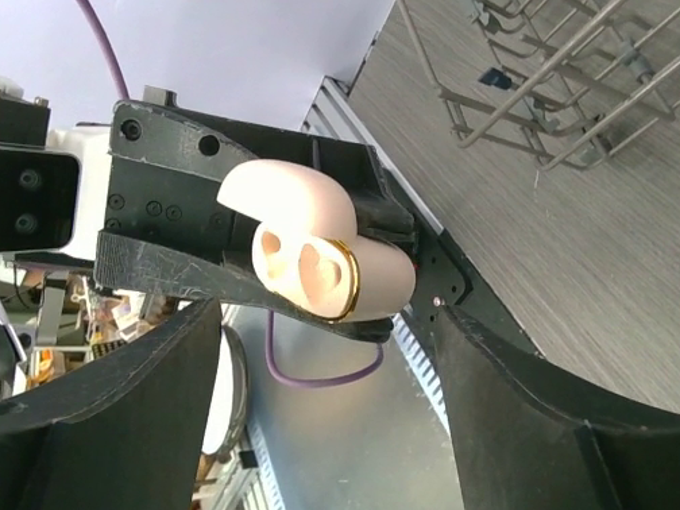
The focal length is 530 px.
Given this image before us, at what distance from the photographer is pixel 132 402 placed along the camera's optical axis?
84 mm

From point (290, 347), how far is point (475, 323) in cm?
65.9

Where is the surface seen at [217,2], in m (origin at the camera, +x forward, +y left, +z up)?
(0.622, 0.146, 0.302)

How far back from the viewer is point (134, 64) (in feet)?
2.091

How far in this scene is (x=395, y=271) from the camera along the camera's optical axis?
143mm

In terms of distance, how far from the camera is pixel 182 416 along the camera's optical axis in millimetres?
112

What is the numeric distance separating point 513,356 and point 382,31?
0.612 m

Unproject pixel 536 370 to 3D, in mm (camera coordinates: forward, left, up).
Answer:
(92, -34, -20)

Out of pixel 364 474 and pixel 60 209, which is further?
pixel 364 474

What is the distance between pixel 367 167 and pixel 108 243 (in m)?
0.104

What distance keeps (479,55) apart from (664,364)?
31.4cm

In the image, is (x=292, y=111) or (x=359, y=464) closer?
(x=359, y=464)

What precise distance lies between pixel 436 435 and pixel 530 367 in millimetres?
439

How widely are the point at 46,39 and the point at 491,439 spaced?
2.184 ft

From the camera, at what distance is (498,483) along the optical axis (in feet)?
0.300

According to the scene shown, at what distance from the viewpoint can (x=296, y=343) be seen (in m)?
0.745

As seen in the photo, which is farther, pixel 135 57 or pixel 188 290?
pixel 135 57

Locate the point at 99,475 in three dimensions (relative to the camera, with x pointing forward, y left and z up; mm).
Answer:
(73, 34, -31)

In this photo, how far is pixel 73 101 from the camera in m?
0.644

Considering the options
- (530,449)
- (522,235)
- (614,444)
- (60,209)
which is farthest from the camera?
(522,235)

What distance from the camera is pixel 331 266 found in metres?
0.137

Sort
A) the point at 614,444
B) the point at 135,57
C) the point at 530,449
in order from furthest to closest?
the point at 135,57
the point at 530,449
the point at 614,444

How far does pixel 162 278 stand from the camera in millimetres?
199
